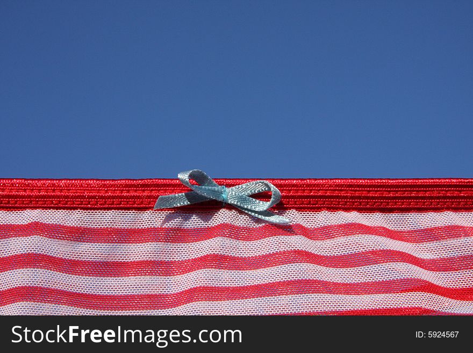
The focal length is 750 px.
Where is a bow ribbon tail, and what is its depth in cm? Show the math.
Position in the image: (265, 215)
Edges: (234, 205), (289, 222)
Apparent size = √((289 - 234)² + (222 - 205)²) = 58 px
Real size ≈ 1.4 cm
Depth = focal length × real size / apparent size = 750 × 1.4 / 58 = 18.1 cm
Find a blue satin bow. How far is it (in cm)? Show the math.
Position in the image: (225, 195)
Edges: (159, 196), (278, 201)
Apparent size = √((278 - 159)² + (201 - 196)²) = 119 px
Real size ≈ 2.9 cm
Depth = focal length × real size / apparent size = 750 × 2.9 / 119 = 18.3 cm
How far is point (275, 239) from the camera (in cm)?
18.2
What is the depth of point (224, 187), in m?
0.19
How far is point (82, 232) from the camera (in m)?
0.18
